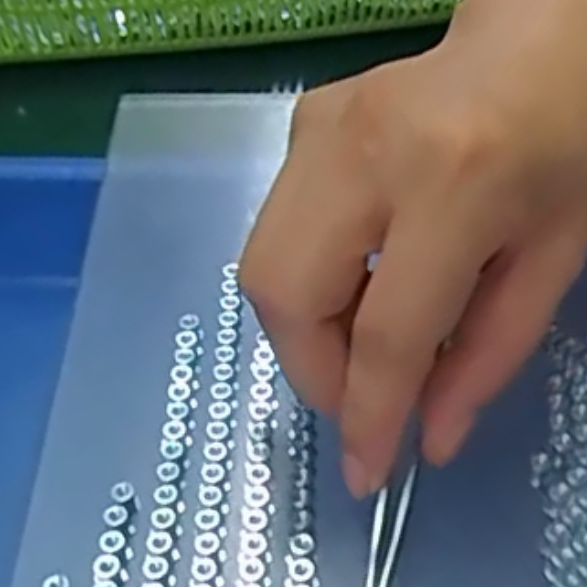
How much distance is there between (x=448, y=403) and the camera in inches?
9.42

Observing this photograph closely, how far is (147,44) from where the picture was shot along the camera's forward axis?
1.590 feet

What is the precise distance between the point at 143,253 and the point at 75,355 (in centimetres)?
4.6

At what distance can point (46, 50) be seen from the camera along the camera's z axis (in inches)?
18.93

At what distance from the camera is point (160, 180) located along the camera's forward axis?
0.347 metres

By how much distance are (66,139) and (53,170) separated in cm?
17.5

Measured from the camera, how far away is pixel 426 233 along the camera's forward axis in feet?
0.714

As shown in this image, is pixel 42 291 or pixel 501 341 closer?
pixel 501 341

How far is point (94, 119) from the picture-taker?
1.685 feet

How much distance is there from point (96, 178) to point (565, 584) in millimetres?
206

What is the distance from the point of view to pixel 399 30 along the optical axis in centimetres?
50.0

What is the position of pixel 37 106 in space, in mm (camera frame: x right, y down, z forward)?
(-120, -88, 501)

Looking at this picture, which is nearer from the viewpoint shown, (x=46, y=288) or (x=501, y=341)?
(x=501, y=341)

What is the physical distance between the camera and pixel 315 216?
23.2cm

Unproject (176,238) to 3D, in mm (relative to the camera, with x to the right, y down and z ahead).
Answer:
(-36, -17, 327)

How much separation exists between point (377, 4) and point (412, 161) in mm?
289

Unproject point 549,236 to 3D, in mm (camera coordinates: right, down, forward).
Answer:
(60, -13, 239)

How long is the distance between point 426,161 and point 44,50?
12.16 inches

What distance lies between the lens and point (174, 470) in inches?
9.98

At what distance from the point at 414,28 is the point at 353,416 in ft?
1.039
